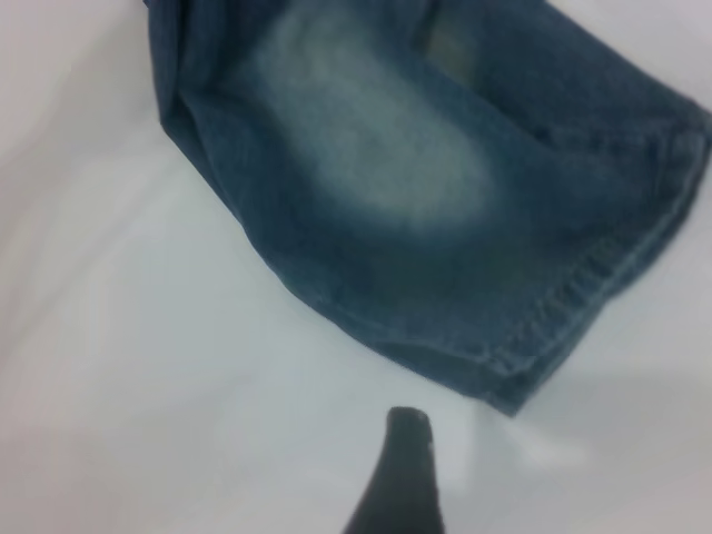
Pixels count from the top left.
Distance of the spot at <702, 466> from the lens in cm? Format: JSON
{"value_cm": 34.0}
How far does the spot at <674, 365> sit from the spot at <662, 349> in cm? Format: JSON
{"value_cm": 1.0}
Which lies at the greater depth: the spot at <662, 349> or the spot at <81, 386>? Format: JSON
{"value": "spot at <81, 386>"}
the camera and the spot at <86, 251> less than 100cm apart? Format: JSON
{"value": true}
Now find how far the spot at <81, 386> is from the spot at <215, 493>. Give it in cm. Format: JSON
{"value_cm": 10.7}
